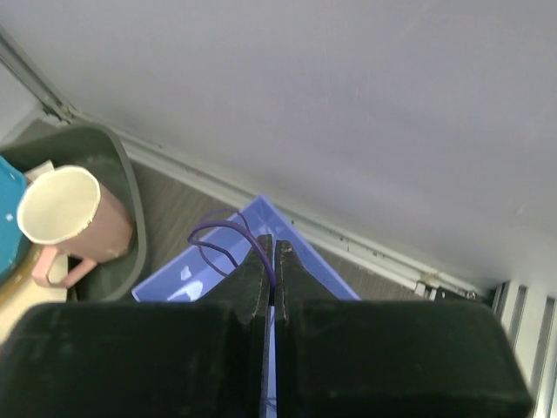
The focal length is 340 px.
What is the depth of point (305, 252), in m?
0.358
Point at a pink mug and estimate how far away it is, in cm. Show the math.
Location: (68, 213)
Edge pixels: (39, 177), (93, 267)
Size in the image = √((93 − 39)² + (267 − 177)²) = 105 px
Actual size ≈ 11.2 cm
Depth = focal length × actual size / size in the image = 340 × 11.2 / 105 = 36.3 cm
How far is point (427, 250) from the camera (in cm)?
41.4
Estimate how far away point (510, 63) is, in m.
0.188
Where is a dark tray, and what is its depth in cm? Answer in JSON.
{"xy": [91, 147], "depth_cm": 46.5}
